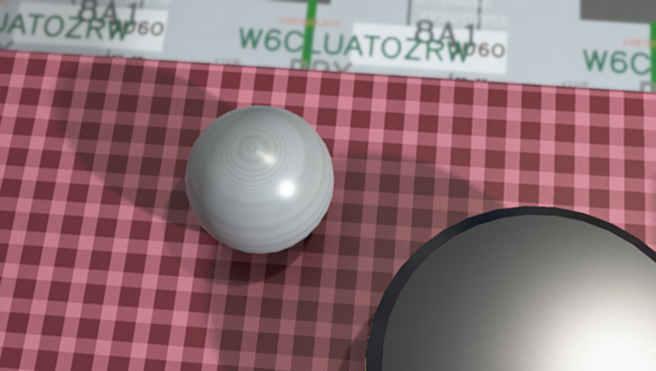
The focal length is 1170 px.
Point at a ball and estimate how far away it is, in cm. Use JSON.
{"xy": [259, 178], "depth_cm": 29.5}
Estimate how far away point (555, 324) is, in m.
0.281
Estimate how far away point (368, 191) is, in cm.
33.4
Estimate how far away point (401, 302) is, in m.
0.284
